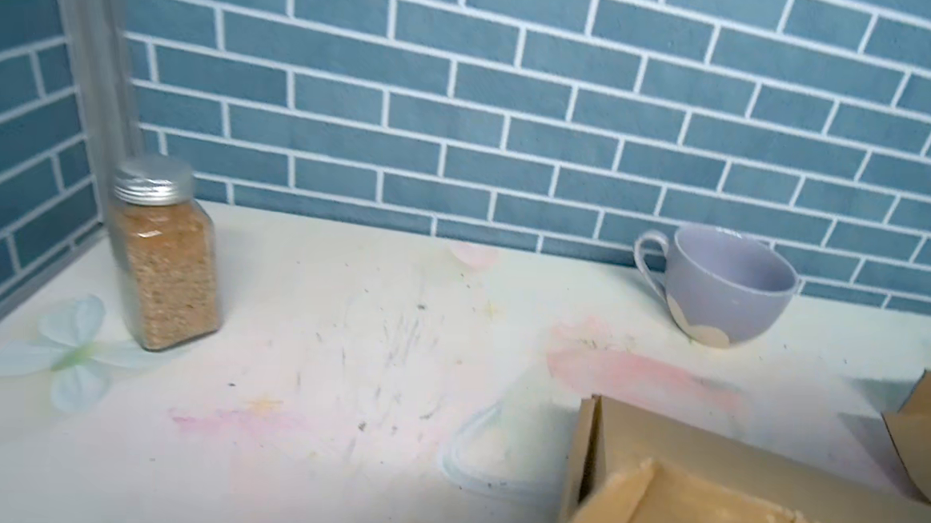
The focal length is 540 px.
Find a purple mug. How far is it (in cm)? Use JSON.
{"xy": [730, 287], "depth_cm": 46.7}
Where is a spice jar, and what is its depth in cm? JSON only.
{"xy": [158, 223], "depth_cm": 34.0}
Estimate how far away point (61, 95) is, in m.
0.481
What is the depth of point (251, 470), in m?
0.316
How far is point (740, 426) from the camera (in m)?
0.435
